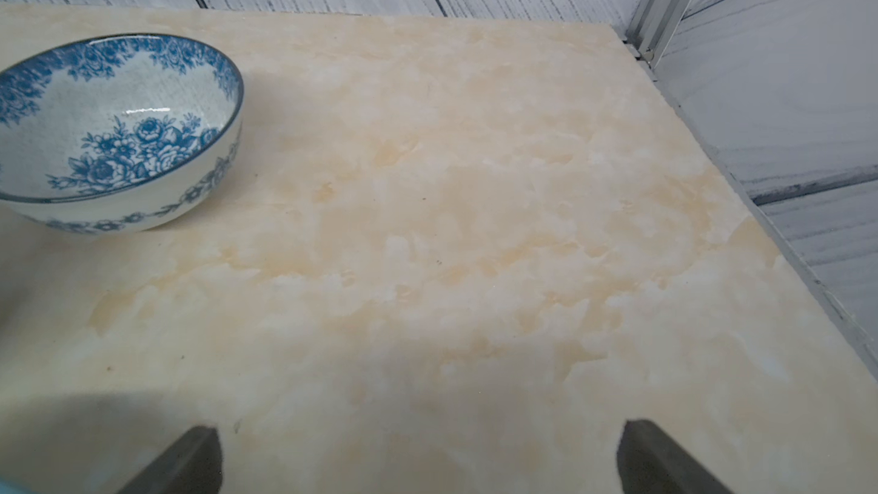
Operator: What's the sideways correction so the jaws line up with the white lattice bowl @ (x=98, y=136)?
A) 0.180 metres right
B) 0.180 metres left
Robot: B
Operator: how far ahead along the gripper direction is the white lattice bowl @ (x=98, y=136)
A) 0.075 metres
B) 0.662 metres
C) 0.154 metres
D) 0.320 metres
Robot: C
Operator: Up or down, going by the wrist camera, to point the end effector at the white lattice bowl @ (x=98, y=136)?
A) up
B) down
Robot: A
